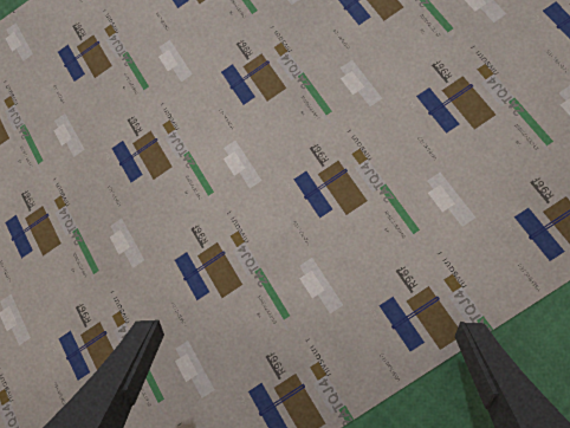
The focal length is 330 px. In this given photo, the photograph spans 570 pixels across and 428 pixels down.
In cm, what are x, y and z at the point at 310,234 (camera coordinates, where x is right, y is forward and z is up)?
(0.9, 11.4, -0.7)

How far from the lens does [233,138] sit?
0.125 meters

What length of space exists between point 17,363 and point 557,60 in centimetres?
21.7

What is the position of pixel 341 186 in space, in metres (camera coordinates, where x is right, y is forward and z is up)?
(0.020, 0.115, 0.010)

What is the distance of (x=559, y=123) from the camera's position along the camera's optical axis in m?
0.105

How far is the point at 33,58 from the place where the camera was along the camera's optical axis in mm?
148

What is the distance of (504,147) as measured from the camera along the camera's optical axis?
0.107 m

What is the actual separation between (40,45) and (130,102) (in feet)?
0.169

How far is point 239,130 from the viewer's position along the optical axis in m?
0.125

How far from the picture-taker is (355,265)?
0.110m

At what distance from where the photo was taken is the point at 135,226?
0.127 metres

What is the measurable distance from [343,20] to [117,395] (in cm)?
13.7

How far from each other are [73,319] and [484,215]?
0.148 metres

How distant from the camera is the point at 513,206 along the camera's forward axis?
103mm

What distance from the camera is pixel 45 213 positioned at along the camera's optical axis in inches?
5.30

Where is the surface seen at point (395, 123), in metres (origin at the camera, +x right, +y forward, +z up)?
(0.039, 0.115, 0.031)

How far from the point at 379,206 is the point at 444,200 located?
0.021 metres
